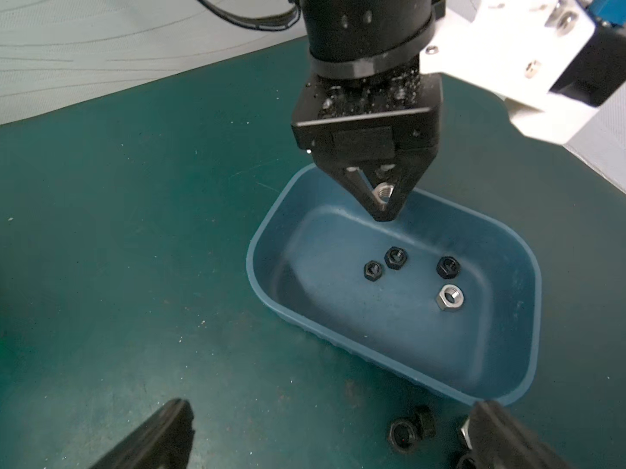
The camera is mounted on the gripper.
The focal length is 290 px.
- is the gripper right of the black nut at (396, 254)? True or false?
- false
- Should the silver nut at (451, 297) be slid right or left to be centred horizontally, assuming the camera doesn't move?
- left
